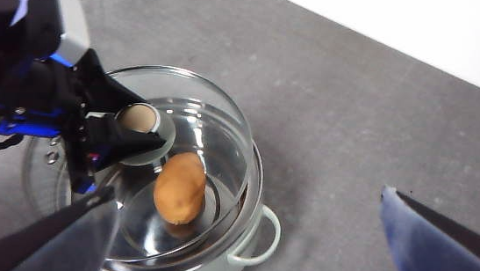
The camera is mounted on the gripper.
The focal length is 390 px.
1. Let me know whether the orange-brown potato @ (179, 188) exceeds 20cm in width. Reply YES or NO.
NO.
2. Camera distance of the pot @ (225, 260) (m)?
About 0.424m from the camera.
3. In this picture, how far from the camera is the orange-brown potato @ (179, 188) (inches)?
The camera is 19.0in from the orange-brown potato @ (179, 188).
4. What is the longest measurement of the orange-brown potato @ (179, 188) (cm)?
around 8.7cm
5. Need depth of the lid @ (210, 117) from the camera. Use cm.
It's about 51.4cm away.
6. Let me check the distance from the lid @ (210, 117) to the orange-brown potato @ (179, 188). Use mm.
The distance is about 99mm.
